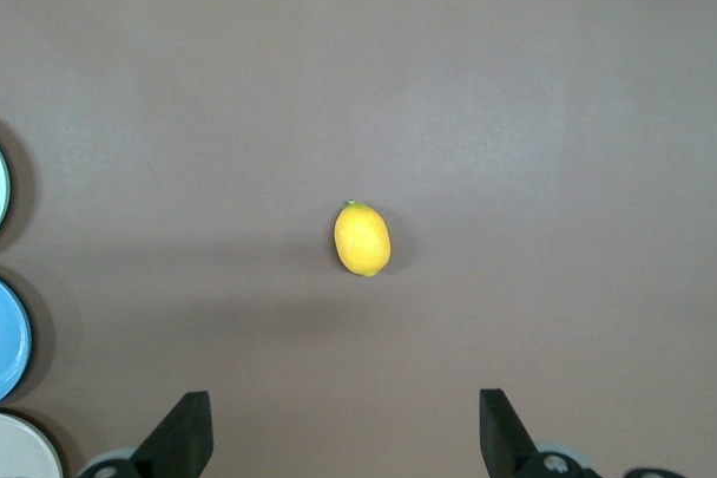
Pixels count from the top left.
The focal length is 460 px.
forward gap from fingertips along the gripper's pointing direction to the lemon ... 36.6cm
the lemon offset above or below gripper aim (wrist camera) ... up: 0.5cm
